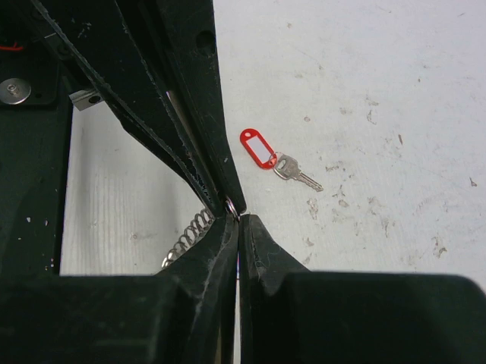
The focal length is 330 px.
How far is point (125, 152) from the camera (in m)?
0.314
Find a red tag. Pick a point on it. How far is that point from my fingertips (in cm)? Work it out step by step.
Where the fingertips would meet: at (237, 221), depth ≈ 14.9 cm
Red tag: at (254, 143), depth ≈ 33.8 cm
Forward = object depth − fingertip depth = 33.8 − 14.9 = 18.9 cm
Right of the fingertips ≈ 1.4 cm
Down from the fingertips ≈ -5.7 cm
Straight-line distance = √(forward² + right² + down²) = √(18.9² + 1.4² + (-5.7)²) = 19.8 cm
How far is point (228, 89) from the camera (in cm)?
36.1
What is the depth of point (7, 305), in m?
0.032
